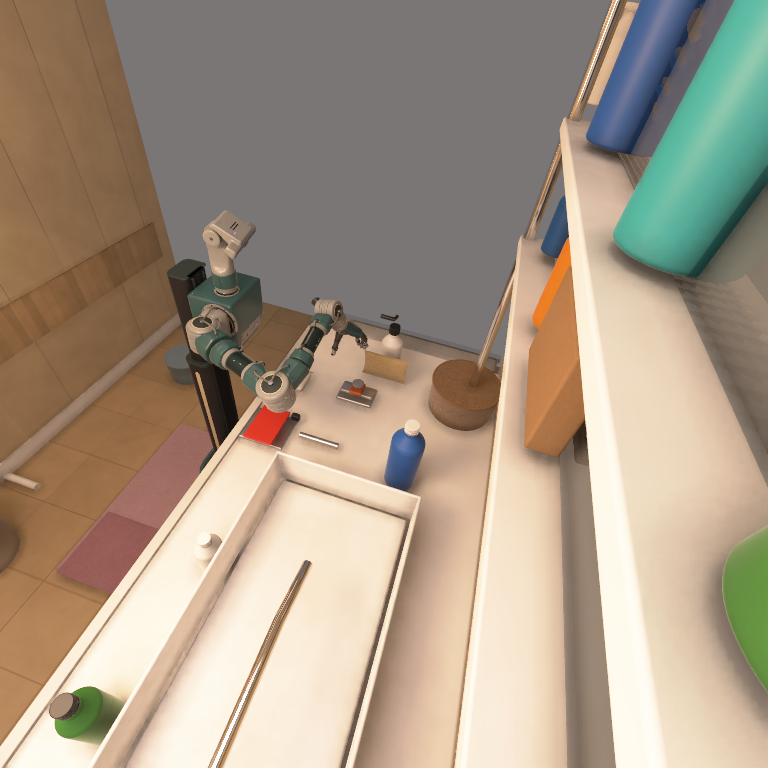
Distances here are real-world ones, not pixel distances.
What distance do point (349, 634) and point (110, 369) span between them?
240.5 cm

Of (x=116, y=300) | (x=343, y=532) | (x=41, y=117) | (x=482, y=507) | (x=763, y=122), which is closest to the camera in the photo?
(x=763, y=122)

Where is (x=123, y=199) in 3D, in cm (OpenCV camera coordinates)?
(-148.5, -105.2, 233.9)

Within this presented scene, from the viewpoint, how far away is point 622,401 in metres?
0.28

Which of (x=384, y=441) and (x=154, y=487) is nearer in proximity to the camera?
(x=384, y=441)

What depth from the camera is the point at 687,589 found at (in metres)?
0.19

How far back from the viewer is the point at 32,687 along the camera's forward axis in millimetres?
1556

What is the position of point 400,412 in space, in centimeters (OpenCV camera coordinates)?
(6.3, 10.8, 155.7)

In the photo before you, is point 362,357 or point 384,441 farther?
point 362,357

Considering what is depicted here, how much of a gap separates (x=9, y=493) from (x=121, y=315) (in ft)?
3.69

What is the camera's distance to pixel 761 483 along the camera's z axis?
240 millimetres

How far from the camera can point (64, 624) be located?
1707mm

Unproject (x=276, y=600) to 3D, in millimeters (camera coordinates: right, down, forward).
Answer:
(-268, 540, 1023)

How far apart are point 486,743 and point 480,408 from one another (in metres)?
1.13

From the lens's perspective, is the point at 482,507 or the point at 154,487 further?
the point at 154,487

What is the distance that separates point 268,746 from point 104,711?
32.1 centimetres

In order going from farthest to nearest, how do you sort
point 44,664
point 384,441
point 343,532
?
point 44,664 → point 384,441 → point 343,532

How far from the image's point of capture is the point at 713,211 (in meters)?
0.35

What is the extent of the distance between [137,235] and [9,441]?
1.33 metres

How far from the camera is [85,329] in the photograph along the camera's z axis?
7.670 feet

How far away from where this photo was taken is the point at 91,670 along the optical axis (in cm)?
91.3

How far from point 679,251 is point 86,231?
266.8 cm

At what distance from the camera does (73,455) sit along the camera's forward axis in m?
2.25
